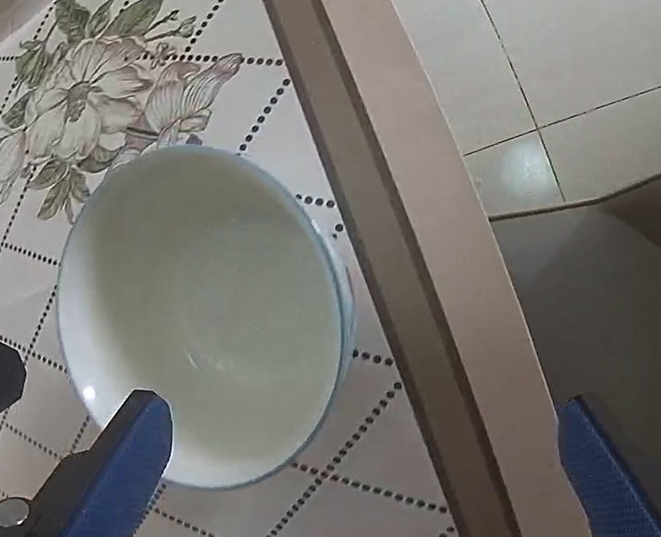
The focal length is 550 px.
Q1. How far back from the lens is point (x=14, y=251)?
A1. 288mm

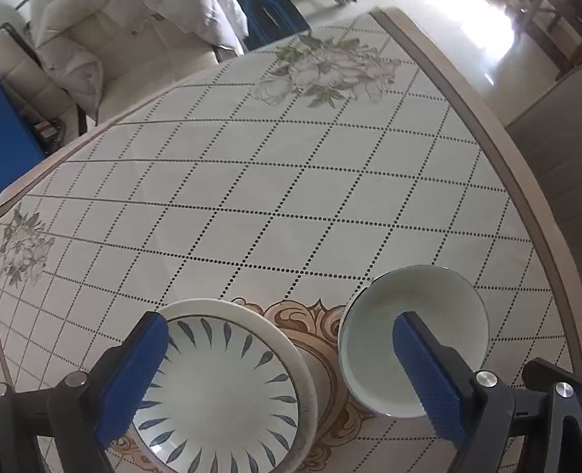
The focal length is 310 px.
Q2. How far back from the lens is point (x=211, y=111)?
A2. 360mm

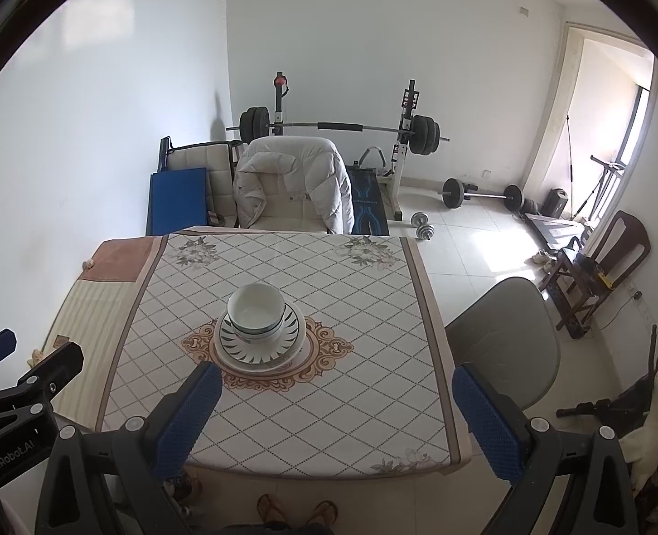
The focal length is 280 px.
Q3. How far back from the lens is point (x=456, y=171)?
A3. 2488mm

